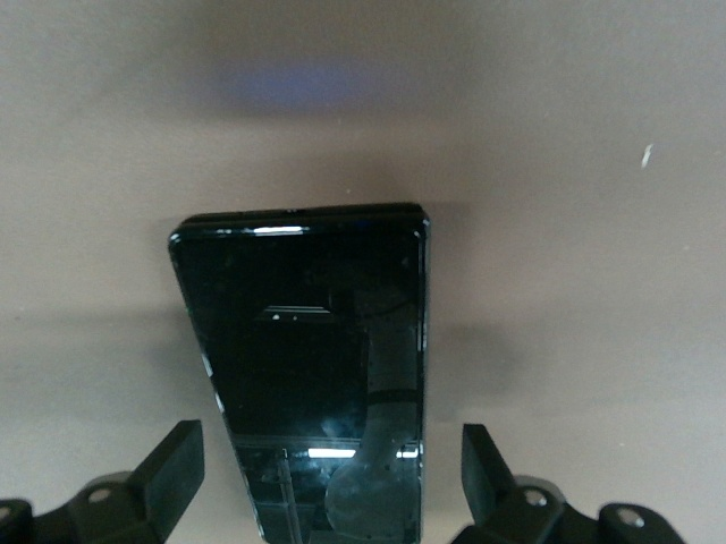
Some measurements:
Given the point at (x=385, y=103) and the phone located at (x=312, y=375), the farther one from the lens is the phone located at (x=312, y=375).
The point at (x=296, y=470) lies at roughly 16 centimetres from the camera.
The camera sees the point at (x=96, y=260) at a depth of 13 centimetres.
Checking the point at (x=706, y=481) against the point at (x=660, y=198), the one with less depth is the point at (x=660, y=198).
